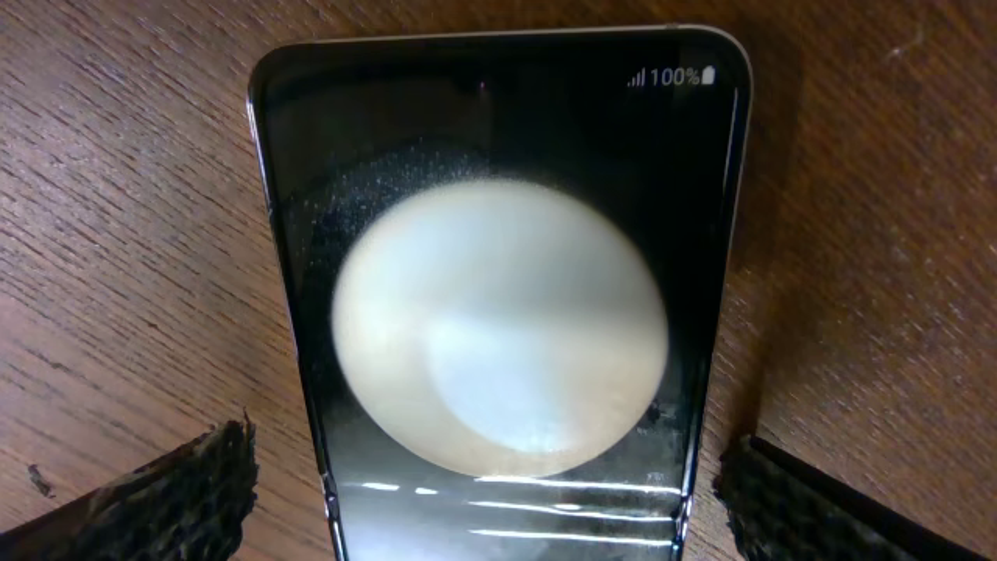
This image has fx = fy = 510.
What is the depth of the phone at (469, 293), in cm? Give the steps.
True span ≈ 7.6 cm
Edges: (287, 296), (720, 291)
Apparent span = √((720 − 287)² + (296 − 291)²) = 433 px
Depth = focal length × true span ÷ apparent span = 510 × 7.6 ÷ 433 = 9.0 cm
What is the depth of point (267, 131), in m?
0.082
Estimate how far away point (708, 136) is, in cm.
7.6
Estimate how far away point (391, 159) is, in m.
0.081
